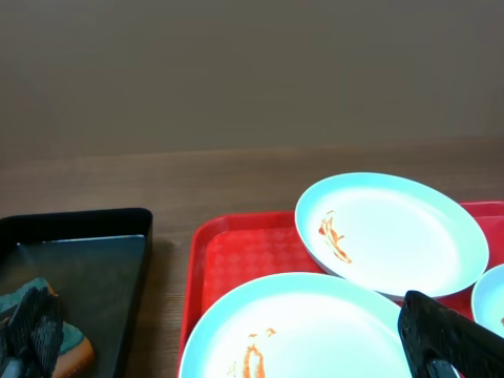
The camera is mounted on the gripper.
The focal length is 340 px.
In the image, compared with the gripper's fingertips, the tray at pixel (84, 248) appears higher.
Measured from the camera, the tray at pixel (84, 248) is 383 millimeters away.
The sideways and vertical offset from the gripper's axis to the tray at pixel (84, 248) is 164 millimeters to the left and 155 millimeters down.
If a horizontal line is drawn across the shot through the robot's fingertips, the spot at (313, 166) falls above it.
